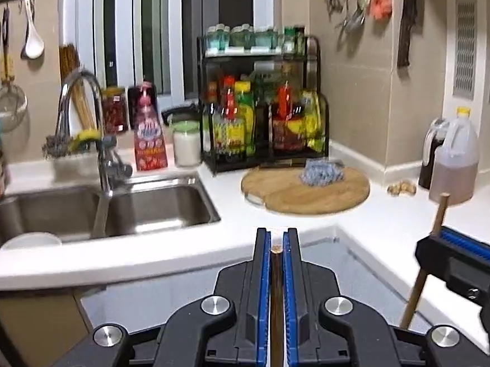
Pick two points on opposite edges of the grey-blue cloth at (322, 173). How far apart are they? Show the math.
Physical size ≈ 11.2 cm
Edge pixels: (302, 173), (343, 173)
Apparent size = 343 - 302 = 41 px
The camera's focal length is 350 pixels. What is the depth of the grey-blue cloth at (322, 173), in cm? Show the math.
Depth = focal length * physical size / apparent size = 350 * 11.2 / 41 = 95.6 cm
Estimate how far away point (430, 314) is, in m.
0.474
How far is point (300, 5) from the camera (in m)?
1.173
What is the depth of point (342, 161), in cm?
108.5
